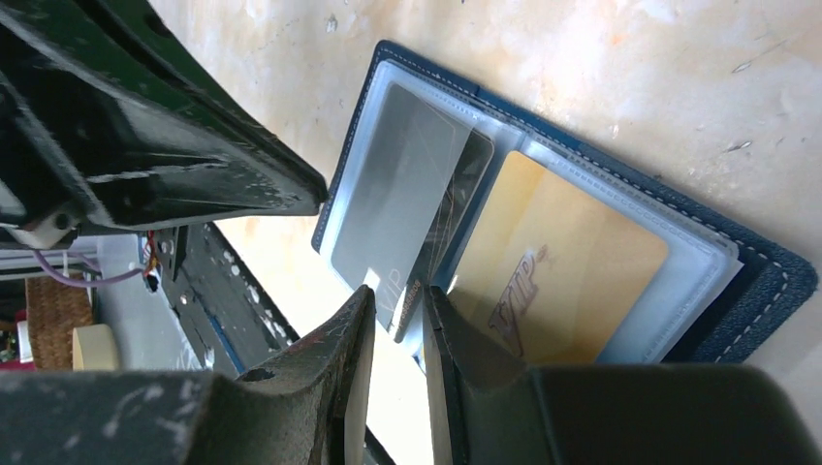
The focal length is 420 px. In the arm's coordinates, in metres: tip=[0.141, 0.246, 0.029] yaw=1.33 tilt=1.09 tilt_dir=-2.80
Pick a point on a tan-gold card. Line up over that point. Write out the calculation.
Tan-gold card: pixel (560, 262)
Where the gripper would land: (420, 289)
Error right in the image ≈ 0.056 m
Error up in the image ≈ 0.015 m
Image right, in the arm's axes = (cos(yaw), sin(yaw)) = (cos(1.33), sin(1.33)) = (0.238, 0.971)
Image up, in the arm's axes = (-sin(yaw), cos(yaw)) = (-0.971, 0.238)
Move = error right · image right + error up · image up = 0.056 · (0.238, 0.971) + 0.015 · (-0.971, 0.238) = (-0.001, 0.058) m
Goal = tip + move = (0.141, 0.246) + (-0.001, 0.058) = (0.140, 0.304) m
Length of the move = √((-0.001)² + 0.058²) = 0.058 m
Lined up before the move (within 0.02 m)? 0.058 ≥ 0.02, so no
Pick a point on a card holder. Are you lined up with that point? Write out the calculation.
Card holder: pixel (769, 288)
Where the gripper would land: (420, 289)
Error right in the image ≈ 0.099 m
Error up in the image ≈ 0.012 m
Image right, in the arm's axes = (cos(yaw), sin(yaw)) = (cos(1.33), sin(1.33)) = (0.238, 0.971)
Image up, in the arm's axes = (-sin(yaw), cos(yaw)) = (-0.971, 0.238)
Move = error right · image right + error up · image up = 0.099 · (0.238, 0.971) + 0.012 · (-0.971, 0.238) = (0.012, 0.099) m
Goal = tip + move = (0.141, 0.246) + (0.012, 0.099) = (0.153, 0.345) m
Length of the move = √(0.012² + 0.099²) = 0.100 m
Lined up (within 0.02 m)? 0.100 ≥ 0.02, so no
